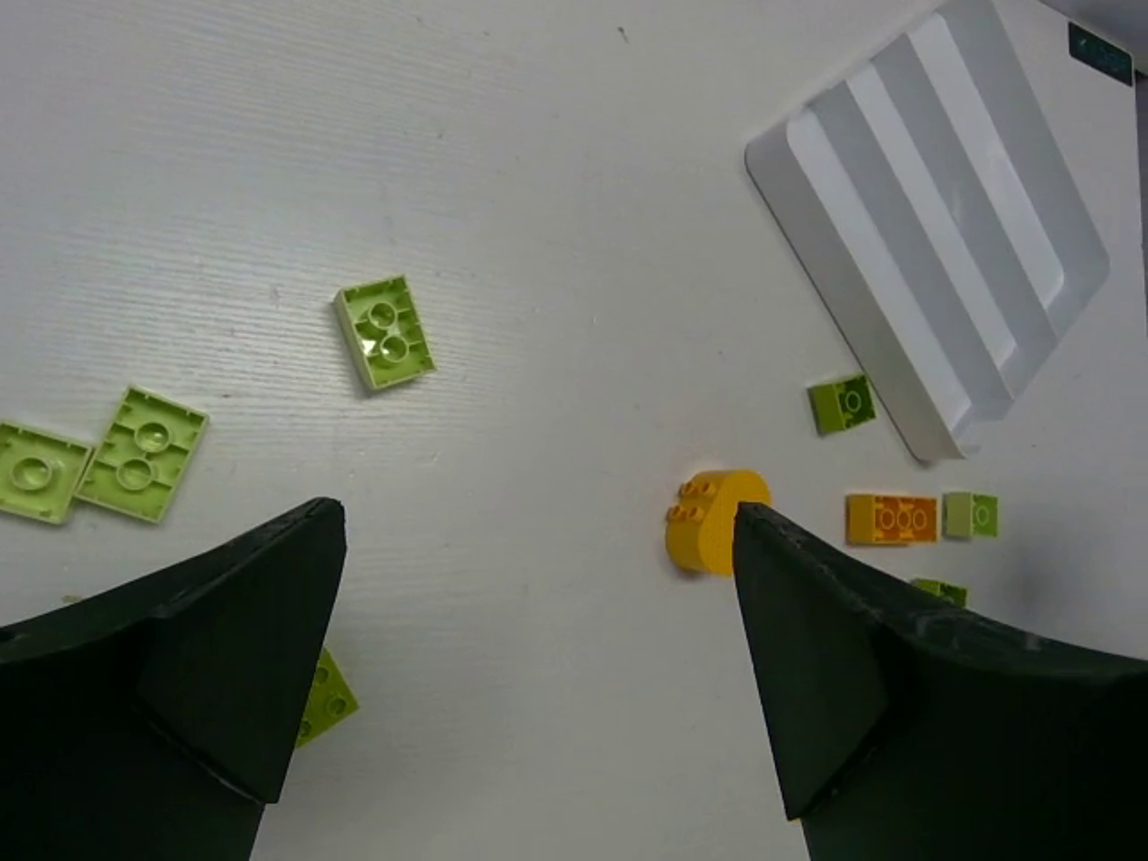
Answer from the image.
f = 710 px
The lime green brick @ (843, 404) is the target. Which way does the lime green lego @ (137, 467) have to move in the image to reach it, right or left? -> right
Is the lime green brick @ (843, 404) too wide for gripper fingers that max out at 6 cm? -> no
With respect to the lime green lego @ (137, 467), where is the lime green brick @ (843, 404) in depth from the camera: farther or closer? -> farther
